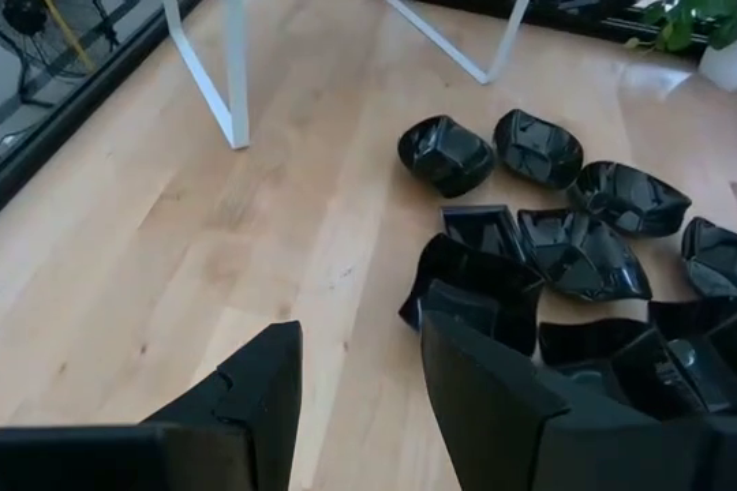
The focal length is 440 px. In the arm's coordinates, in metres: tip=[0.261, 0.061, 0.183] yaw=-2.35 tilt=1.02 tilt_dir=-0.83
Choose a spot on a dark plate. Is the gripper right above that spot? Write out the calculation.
Dark plate: pixel (587, 261)
Spot straight below the gripper: (307, 484)
Gap right in the image ≈ 0.210 m
Gap up in the image ≈ 0.149 m
Image right, in the arm's axes = (cos(yaw), sin(yaw)) = (cos(-2.35), sin(-2.35)) = (-0.703, -0.711)
Image up, in the arm's axes = (-sin(yaw), cos(yaw)) = (0.711, -0.703)
Move = gap right × image right + gap up × image up = 0.210 × (-0.703, -0.711) + 0.149 × (0.711, -0.703) = (-0.042, -0.254) m
Goal = tip + move = (0.261, 0.061) + (-0.042, -0.254) = (0.219, -0.193) m
Distance to move = √((-0.042)² + (-0.254)²) = 0.257 m
Lined up (within 0.02 m)? 0.257 ≥ 0.02, so no
